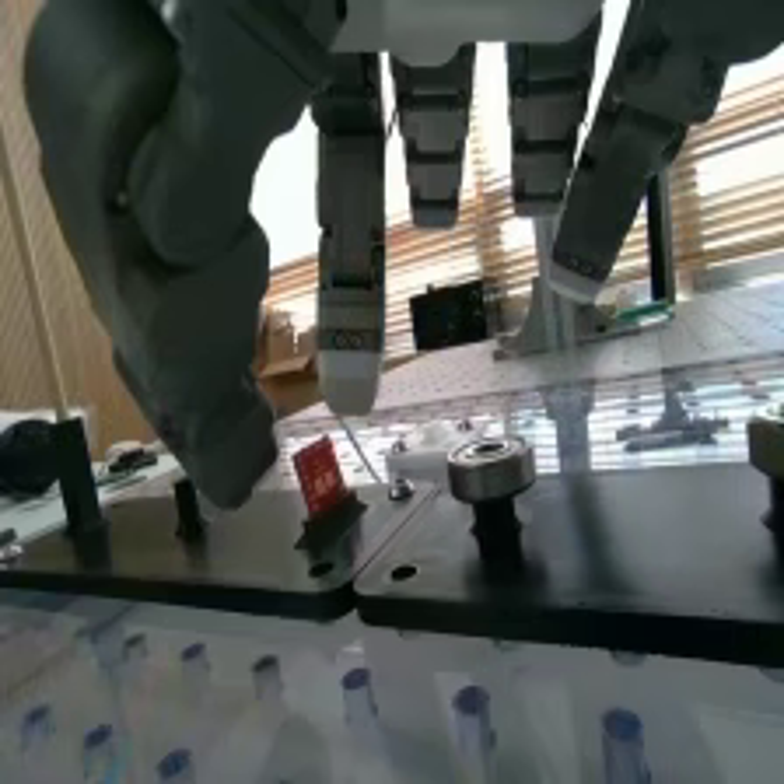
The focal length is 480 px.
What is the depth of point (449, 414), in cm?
31.2
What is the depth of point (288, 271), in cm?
352.0
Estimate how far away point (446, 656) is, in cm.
10.1
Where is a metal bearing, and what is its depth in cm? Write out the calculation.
Position in the image: (484, 470)
Edges: (449, 470), (533, 470)
Size in the image = 533 - 449 = 84 px
Actual size ~ 2.2 cm
Distance from the camera = focal length * actual size / size in the image = 480 * 2.2 / 84 = 12.6 cm
